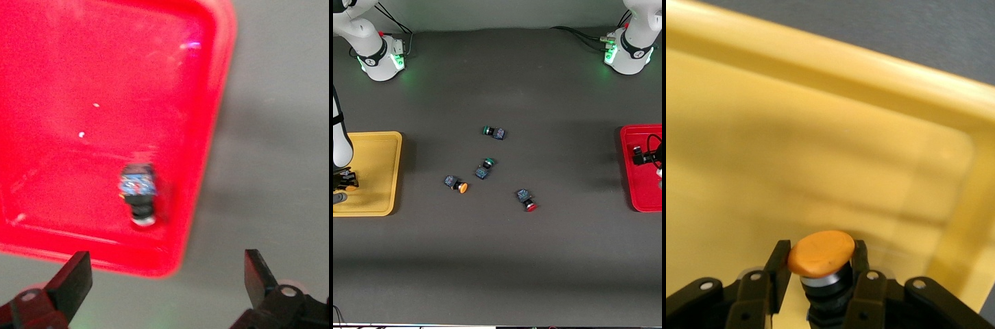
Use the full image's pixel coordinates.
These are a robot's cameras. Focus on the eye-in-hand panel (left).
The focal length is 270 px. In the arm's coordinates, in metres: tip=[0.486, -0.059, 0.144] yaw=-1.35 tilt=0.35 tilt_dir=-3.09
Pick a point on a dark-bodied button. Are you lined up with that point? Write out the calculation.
Dark-bodied button: pixel (138, 191)
Spot straight below the gripper: (184, 169)
Gap right in the picture ≈ -0.048 m
Gap up in the picture ≈ -0.017 m
Picture right, in the arm's axes = (cos(yaw), sin(yaw)) = (cos(-1.35), sin(-1.35)) = (0.219, -0.976)
Picture up, in the arm's axes = (-sin(yaw), cos(yaw)) = (0.976, 0.219)
Move = gap right × picture right + gap up × picture up = -0.048 × (0.219, -0.976) + (-0.017) × (0.976, 0.219) = (-0.027, 0.043) m
New position = tip + move = (0.486, -0.059) + (-0.027, 0.043) = (0.459, -0.016) m
Distance to move = √((-0.027)² + 0.043²) = 0.051 m
Lined up (within 0.02 m)? 0.051 ≥ 0.02, so no
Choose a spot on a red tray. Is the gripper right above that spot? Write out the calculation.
Red tray: pixel (66, 83)
Spot straight below the gripper: (184, 169)
Gap right in the picture ≈ -0.117 m
Gap up in the picture ≈ 0.093 m
Picture right, in the arm's axes = (cos(yaw), sin(yaw)) = (cos(-1.35), sin(-1.35)) = (0.219, -0.976)
Picture up, in the arm's axes = (-sin(yaw), cos(yaw)) = (0.976, 0.219)
Move = gap right × picture right + gap up × picture up = -0.117 × (0.219, -0.976) + 0.093 × (0.976, 0.219) = (0.065, 0.135) m
New position = tip + move = (0.486, -0.059) + (0.065, 0.135) = (0.551, 0.076) m
Distance to move = √(0.065² + 0.135²) = 0.150 m
Lined up (within 0.02 m)? 0.150 ≥ 0.02, so no
